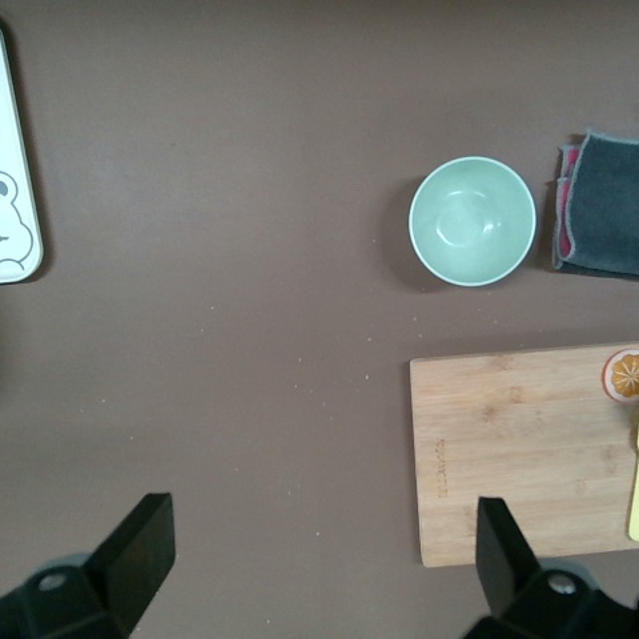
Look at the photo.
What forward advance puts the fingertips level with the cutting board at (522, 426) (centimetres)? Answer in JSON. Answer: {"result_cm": 37.8}
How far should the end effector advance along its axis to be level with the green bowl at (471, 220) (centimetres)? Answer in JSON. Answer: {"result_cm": 37.1}
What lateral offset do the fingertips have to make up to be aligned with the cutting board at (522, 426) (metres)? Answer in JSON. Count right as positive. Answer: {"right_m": 0.184}
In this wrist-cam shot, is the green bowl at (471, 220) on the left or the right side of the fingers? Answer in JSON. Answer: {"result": "right"}
